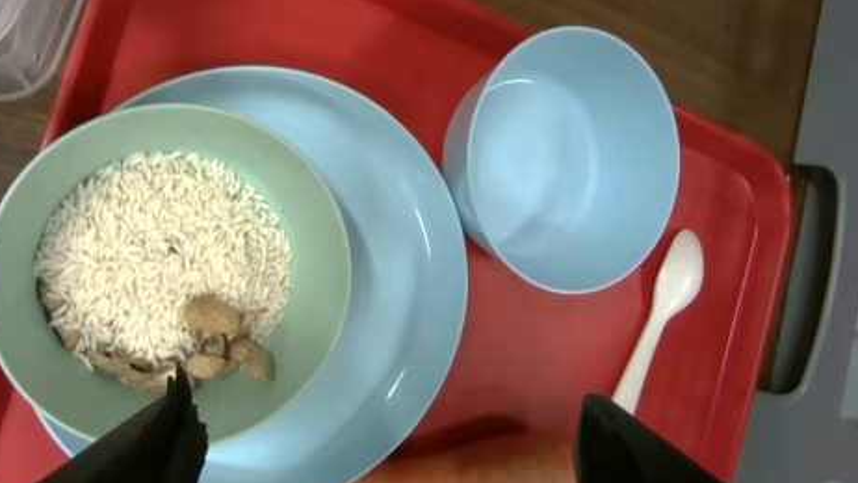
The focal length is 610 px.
The bowl at [563, 147] stays put; if you carried the plate at [279, 469] there, would you move it right or left across the image?
1: left
2: right
Answer: 2
Up or down: where is the bowl at [563, 147] in the image relative to the plate at [279, 469]?
1: down
2: up
Answer: 2
Does 300 millimeters of forward motion overshoot the plate at [279, 469], in terms of where the gripper's fingertips end up?
1: No
2: Yes
Answer: 2
